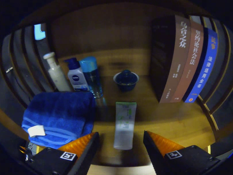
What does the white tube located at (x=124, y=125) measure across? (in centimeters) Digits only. 4.3
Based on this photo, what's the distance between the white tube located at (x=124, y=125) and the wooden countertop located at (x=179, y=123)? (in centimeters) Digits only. 13.9
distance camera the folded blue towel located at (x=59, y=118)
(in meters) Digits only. 0.154
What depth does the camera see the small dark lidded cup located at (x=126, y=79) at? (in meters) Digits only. 0.259
